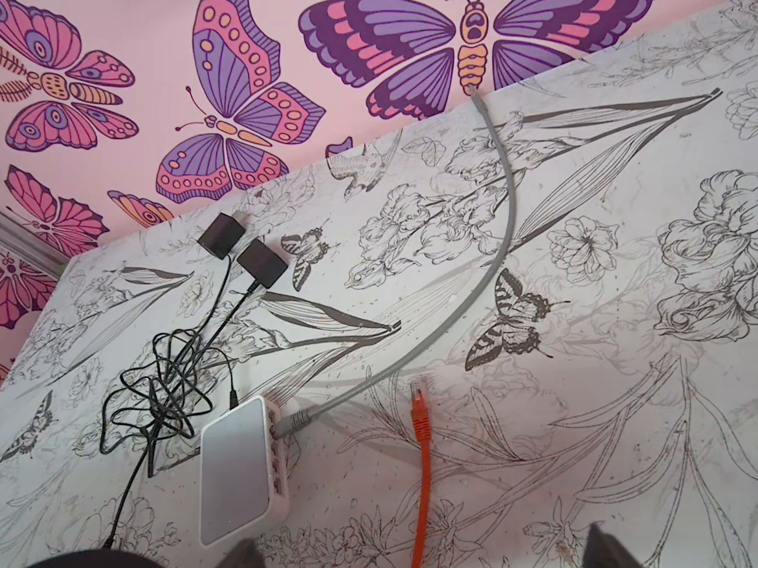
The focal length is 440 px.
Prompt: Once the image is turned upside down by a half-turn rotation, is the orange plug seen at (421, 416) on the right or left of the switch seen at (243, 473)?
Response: Left.

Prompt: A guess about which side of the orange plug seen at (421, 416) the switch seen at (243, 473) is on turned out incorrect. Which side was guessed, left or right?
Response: Right.

